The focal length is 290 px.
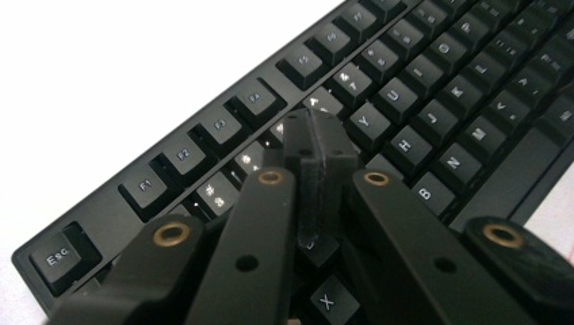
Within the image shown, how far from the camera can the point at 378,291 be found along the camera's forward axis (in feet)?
0.229

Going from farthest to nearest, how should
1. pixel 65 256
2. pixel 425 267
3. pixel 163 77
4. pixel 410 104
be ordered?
1. pixel 163 77
2. pixel 410 104
3. pixel 65 256
4. pixel 425 267

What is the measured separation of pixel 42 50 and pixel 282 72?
132 mm

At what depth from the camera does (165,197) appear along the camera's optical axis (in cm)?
11.3

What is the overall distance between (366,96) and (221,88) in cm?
7.3

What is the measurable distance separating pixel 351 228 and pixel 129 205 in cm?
8.5

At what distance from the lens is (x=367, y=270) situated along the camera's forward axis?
0.245 feet

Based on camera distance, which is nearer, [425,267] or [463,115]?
[425,267]

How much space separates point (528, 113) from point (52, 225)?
20.2cm

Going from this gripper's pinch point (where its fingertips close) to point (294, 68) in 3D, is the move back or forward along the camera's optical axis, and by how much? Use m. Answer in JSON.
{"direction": "forward", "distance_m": 0.023}

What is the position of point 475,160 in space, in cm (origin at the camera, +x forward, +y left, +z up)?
(12.1, -7.8, 0.1)

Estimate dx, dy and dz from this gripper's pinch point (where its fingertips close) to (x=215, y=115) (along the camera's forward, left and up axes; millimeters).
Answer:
(15, 34, 15)

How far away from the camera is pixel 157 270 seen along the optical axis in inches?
2.13

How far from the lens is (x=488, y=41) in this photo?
0.476 ft

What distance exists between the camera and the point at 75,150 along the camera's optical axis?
5.43 inches

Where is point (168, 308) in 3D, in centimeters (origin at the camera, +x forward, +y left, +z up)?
(5.0, 2.0, -2.5)

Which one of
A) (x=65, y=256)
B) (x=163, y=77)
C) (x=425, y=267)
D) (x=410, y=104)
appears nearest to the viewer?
(x=425, y=267)

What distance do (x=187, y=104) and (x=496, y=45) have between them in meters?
0.153

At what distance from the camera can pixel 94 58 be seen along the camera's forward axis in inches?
6.12

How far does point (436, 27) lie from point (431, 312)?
140 millimetres

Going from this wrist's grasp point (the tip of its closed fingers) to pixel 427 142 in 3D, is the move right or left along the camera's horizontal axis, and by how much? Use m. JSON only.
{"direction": "right", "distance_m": 0.054}

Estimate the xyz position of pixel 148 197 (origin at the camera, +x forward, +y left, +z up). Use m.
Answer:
(0.111, 0.053, -0.013)

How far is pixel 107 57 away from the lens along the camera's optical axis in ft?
0.512

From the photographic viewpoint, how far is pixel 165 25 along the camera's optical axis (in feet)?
0.540

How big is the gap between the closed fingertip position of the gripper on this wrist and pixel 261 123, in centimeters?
2.6

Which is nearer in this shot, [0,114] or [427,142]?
[427,142]
